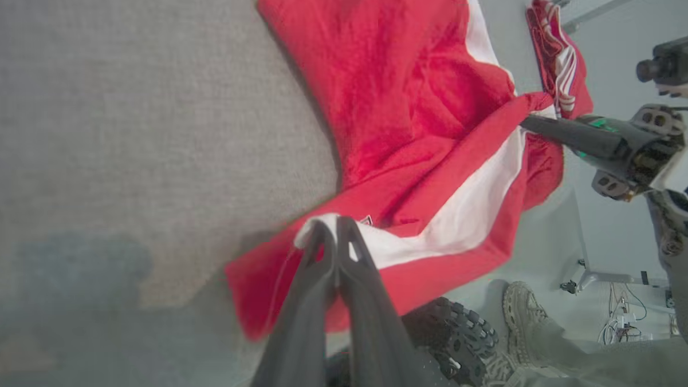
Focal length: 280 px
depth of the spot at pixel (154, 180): 12.9 cm
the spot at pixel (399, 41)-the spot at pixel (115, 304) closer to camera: the spot at pixel (115, 304)
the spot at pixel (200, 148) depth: 14.2 cm
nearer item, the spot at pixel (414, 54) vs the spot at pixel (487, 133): the spot at pixel (414, 54)
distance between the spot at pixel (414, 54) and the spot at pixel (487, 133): 9.5 cm
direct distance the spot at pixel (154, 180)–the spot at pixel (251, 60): 8.3 cm
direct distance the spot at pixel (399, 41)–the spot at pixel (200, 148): 13.1 cm
